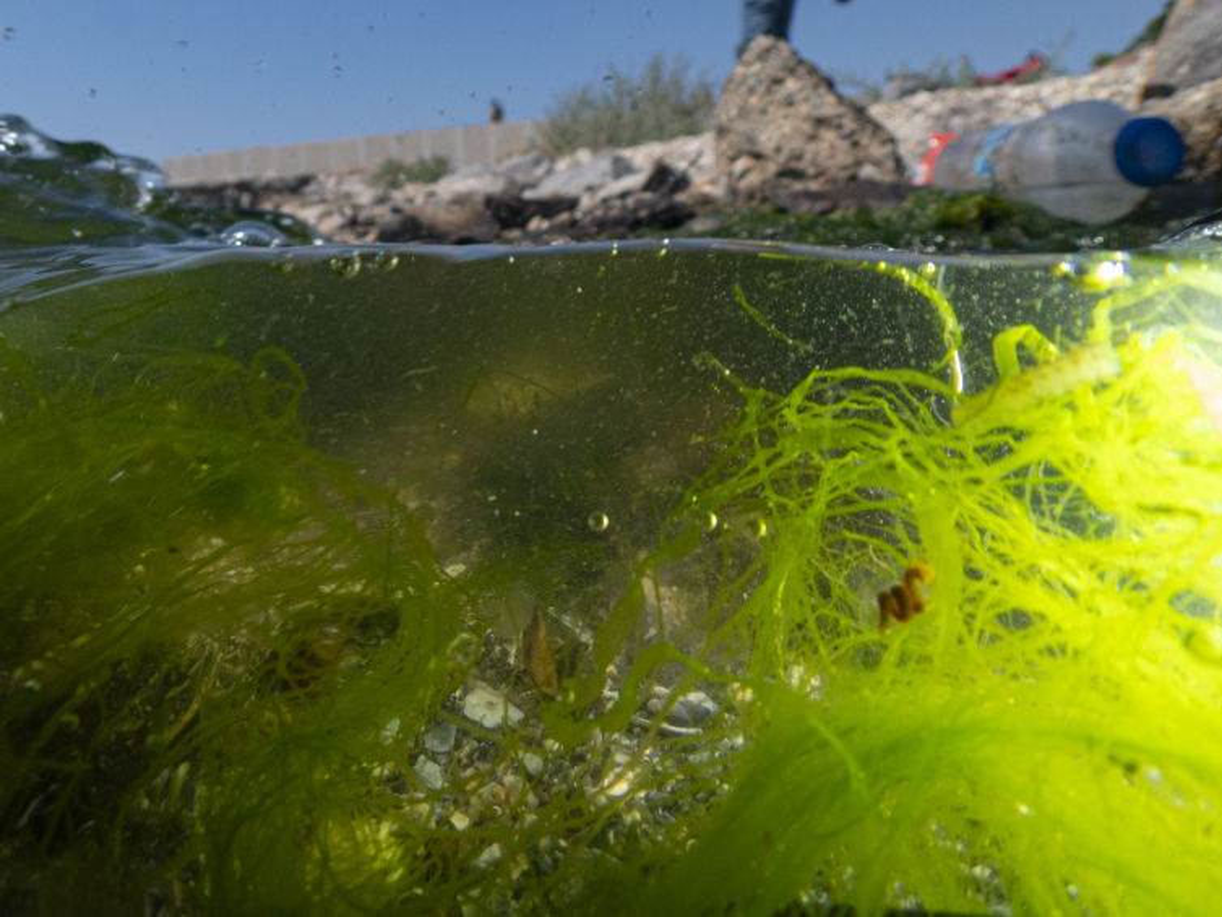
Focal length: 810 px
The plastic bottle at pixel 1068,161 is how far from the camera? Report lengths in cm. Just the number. 52.2
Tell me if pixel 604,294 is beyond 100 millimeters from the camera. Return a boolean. true
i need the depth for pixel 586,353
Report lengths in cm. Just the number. 20.1
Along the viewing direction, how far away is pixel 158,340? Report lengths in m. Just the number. 0.197
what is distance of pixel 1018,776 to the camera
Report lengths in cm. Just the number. 15.2
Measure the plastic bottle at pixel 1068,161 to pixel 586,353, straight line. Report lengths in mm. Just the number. 469
